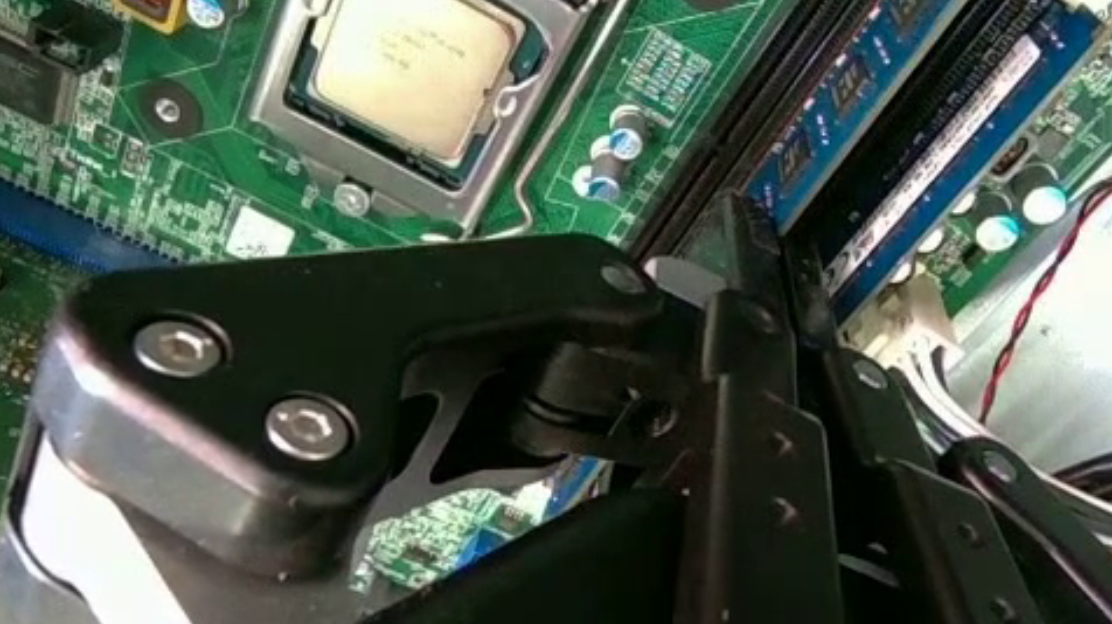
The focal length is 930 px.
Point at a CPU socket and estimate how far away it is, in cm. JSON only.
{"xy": [447, 1], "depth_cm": 15.4}
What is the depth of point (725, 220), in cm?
15.5
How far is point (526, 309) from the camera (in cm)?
10.5
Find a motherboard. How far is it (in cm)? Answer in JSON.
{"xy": [255, 12], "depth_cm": 16.3}
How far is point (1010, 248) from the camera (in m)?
0.183
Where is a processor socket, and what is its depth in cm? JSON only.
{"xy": [417, 50], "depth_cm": 15.9}
